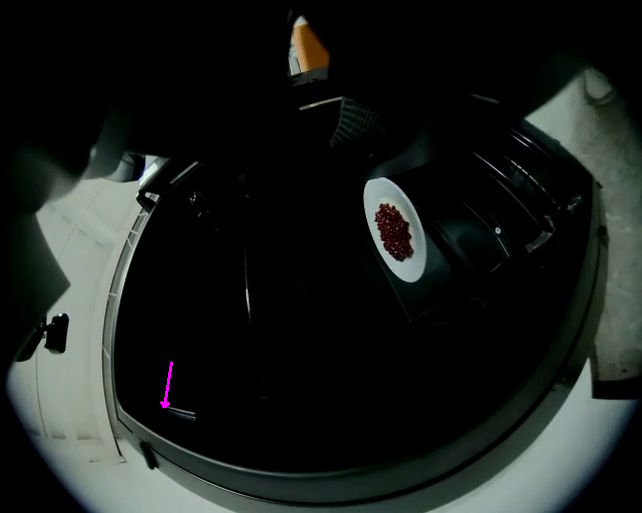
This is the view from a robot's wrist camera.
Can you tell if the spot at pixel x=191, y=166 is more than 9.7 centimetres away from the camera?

Yes

